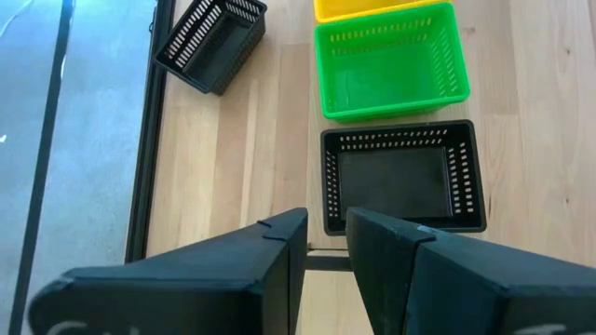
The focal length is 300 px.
Q: Out of point column 361, row 58 and point column 333, row 134, which is closer in?
A: Point column 333, row 134 is closer.
Q: Looking at this photo, what's the depth of point column 60, row 161 (cm)?
A: I'd say 152.9 cm.
Q: I'd like to know which is nearer the camera: point column 100, row 204 or point column 455, row 105.
A: Point column 455, row 105 is nearer.
Q: What's the camera's distance to point column 412, row 96 (cm)?
A: 41.7 cm from the camera.
Q: So how far away from us is point column 318, row 198 in this picture (cm)?
A: About 43.6 cm from the camera.
